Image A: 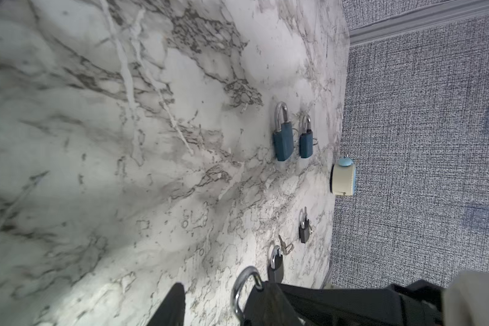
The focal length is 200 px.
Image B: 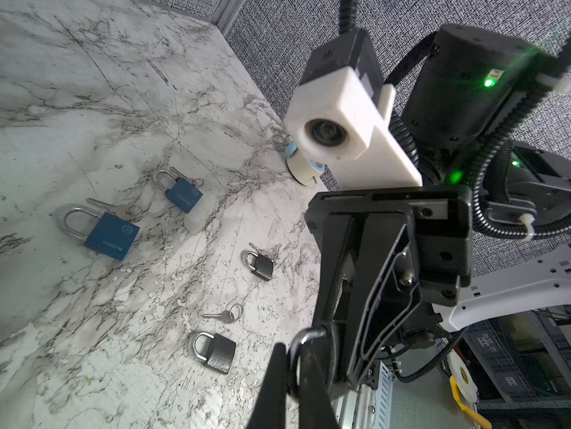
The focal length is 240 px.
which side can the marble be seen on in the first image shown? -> left
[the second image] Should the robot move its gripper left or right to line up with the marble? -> left
